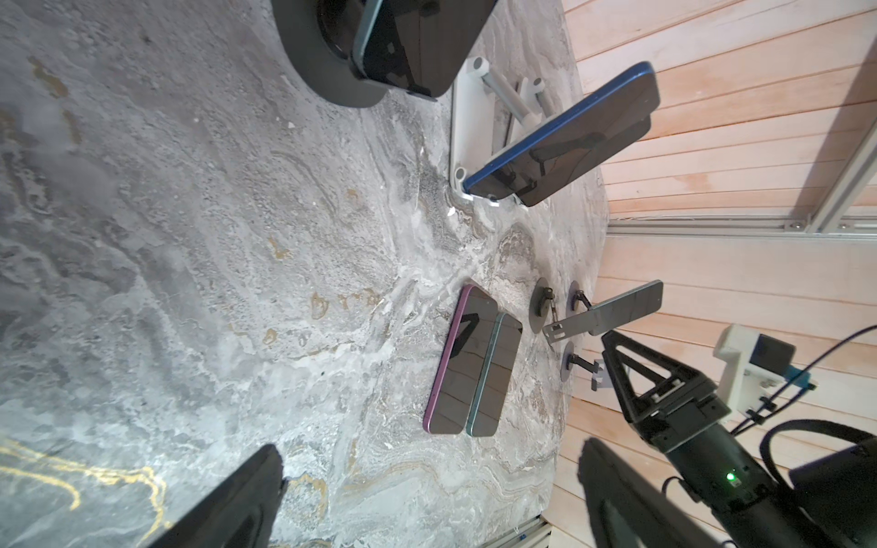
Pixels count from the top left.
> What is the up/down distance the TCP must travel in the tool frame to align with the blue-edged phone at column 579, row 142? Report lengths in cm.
7.1 up
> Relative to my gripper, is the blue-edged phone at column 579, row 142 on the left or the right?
right
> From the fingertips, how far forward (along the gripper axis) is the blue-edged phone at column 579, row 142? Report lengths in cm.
20.8
